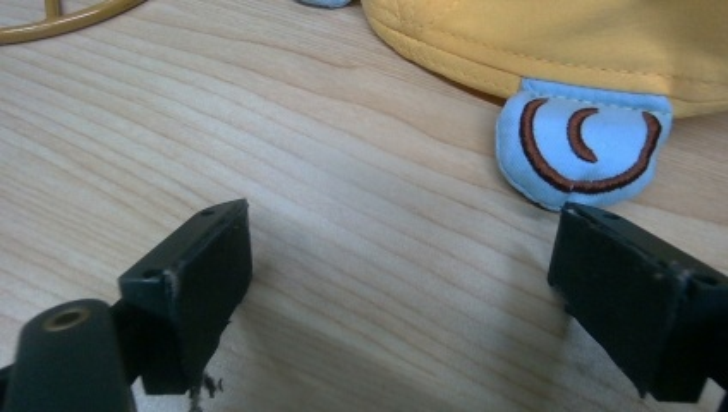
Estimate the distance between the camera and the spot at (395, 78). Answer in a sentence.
From where the picture was taken, the spot at (395, 78) is about 0.139 m away.
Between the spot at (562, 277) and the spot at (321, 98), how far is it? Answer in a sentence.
The spot at (321, 98) and the spot at (562, 277) are 0.095 m apart.
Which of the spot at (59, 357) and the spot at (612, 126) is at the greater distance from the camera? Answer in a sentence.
Of the spot at (59, 357) and the spot at (612, 126), the more distant from the viewpoint is the spot at (612, 126).
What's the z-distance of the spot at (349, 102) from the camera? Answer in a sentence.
The spot at (349, 102) sits 0.133 m from the camera.
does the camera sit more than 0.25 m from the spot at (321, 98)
no
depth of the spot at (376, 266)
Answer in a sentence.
The spot at (376, 266) is at a depth of 0.105 m.
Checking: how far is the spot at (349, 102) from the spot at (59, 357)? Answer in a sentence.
distance from the spot at (349, 102) to the spot at (59, 357) is roughly 0.108 m
